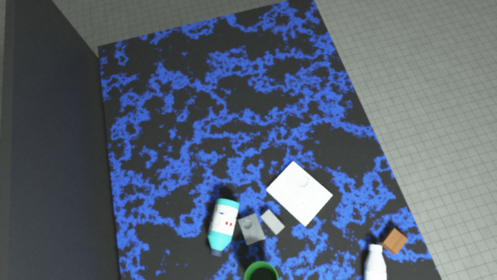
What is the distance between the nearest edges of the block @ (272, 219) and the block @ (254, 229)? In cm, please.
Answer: 0.8 cm
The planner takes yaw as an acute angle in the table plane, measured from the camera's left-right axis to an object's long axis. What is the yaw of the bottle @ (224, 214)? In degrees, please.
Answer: 77°
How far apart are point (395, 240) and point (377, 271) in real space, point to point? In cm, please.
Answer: 9.2 cm
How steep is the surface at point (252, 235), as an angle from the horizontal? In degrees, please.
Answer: 0°
